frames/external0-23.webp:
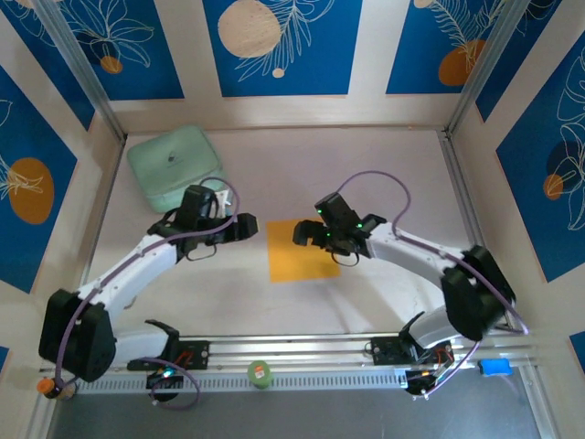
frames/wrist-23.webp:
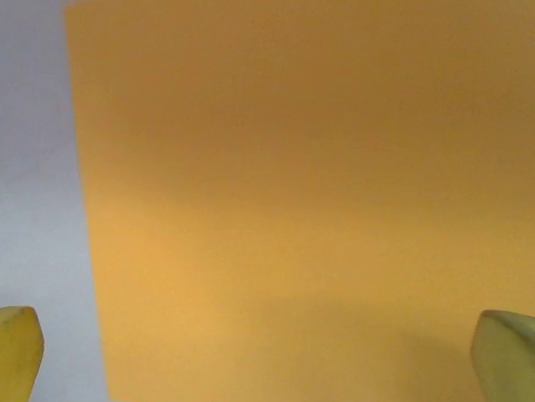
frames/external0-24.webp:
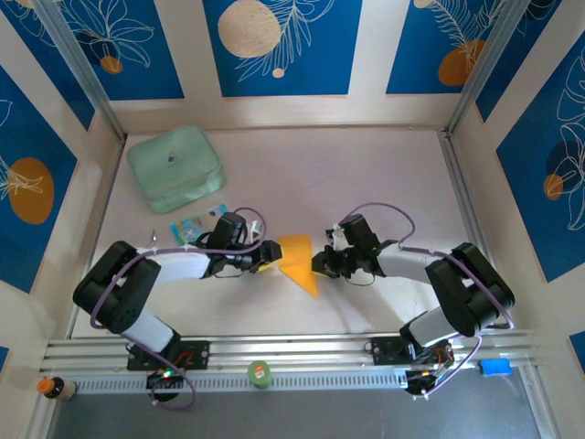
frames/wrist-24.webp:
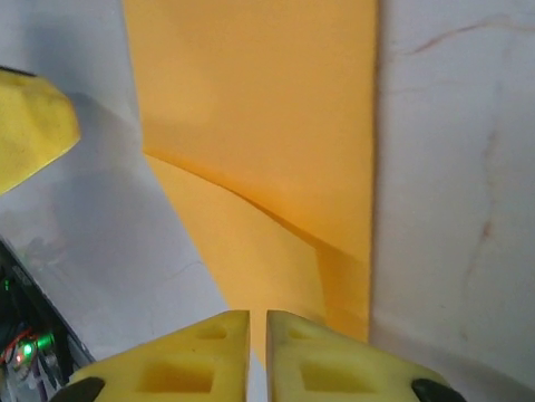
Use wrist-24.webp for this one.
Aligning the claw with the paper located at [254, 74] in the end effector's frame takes 0.001 meters left and 0.045 meters up.
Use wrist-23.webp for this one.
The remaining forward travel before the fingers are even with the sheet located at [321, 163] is 0.078 meters.
